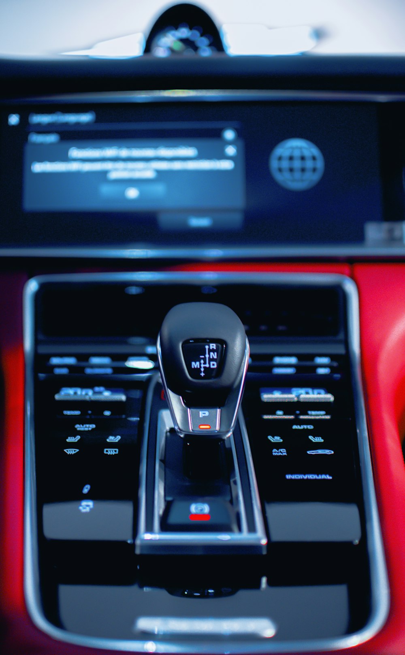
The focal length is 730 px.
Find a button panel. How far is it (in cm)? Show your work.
Location: (88, 452)
Opposite edges: (85, 358), (89, 541)
Size in pixels = sqrt((89 - 85)^2 + (541 - 358)^2) = 183 px
Physical size ≈ 12.8 cm
Depth = focal length * physical size / size in pixels = 730 * 12.8 / 183 = 51.1 cm
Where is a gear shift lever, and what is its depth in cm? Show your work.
Location: (195, 464)
Opposite edges: (197, 554), (200, 303)
Size in pixels = sqrt((200 - 197)^2 + (554 - 303)^2) = 251 px
Physical size ≈ 16.1 cm
Depth = focal length * physical size / size in pixels = 730 * 16.1 / 251 = 46.8 cm
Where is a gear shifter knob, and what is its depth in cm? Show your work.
Location: (203, 366)
Opposite edges: (199, 303), (205, 436)
Size in pixels = sqrt((205 - 199)^2 + (436 - 303)^2) = 133 px
Physical size ≈ 8.5 cm
Depth = focal length * physical size / size in pixels = 730 * 8.5 / 133 = 46.7 cm
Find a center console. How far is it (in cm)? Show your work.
Location: (192, 486)
Opposite edges: (130, 274), (269, 651)
Size in pixels = sqrt((269 - 130)^2 + (651 - 274)^2) = 402 px
Physical size ≈ 27.0 cm
Depth = focal length * physical size / size in pixels = 730 * 27.0 / 402 = 49.0 cm
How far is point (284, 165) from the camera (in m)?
0.579
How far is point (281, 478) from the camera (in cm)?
49.6
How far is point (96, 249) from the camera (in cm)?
56.3
